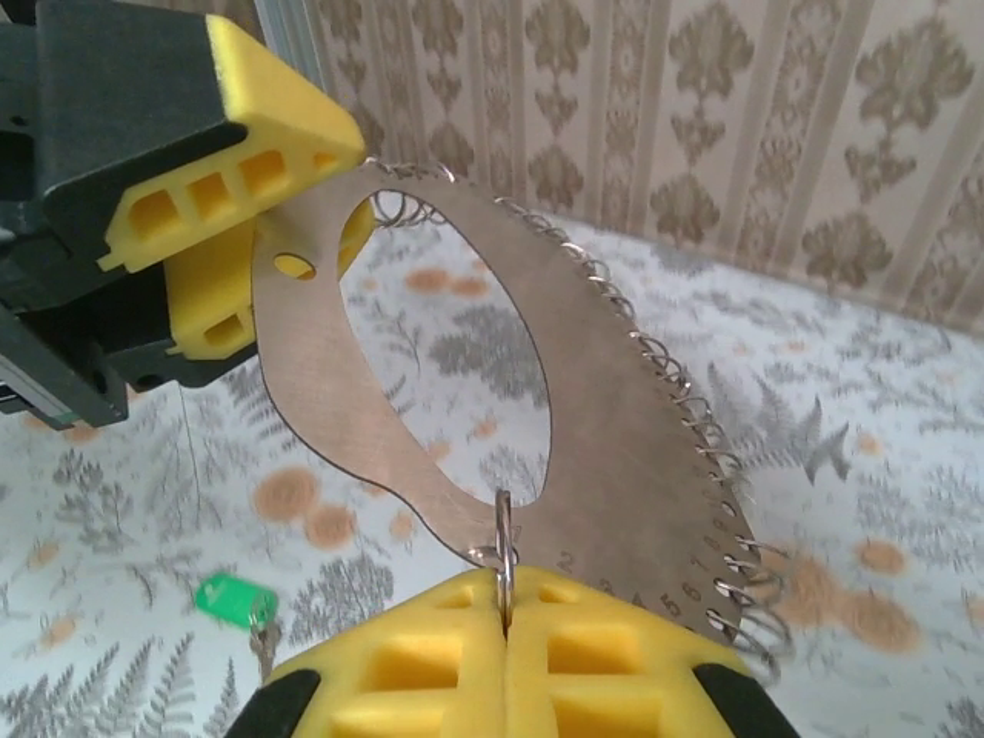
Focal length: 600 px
Relative to the camera, the green key sits at a depth of 31.7 centimeters.
To fit around the green key, the fingers should spread 2.2 centimeters.
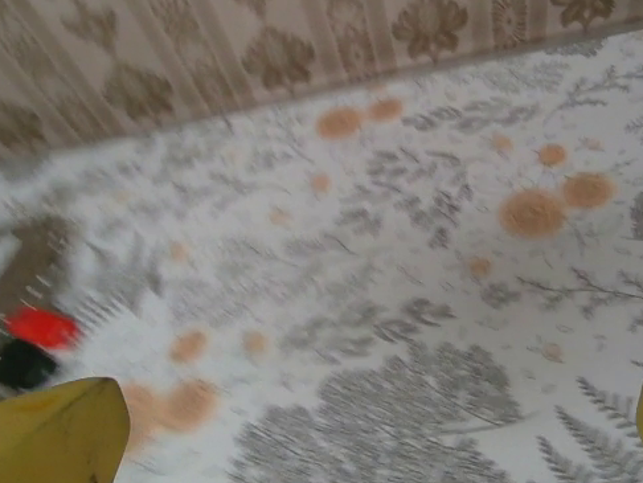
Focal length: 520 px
Relative to the camera, the red key sits at a depth of 34.6 centimeters.
To fit around the red key, the fingers should spread 2.2 centimeters.
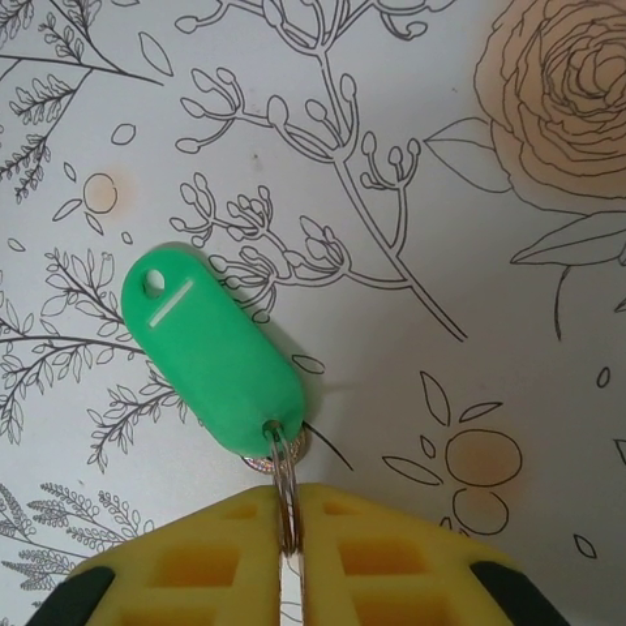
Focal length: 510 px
Relative to the camera, the green key sits at a depth of 10.0 centimeters.
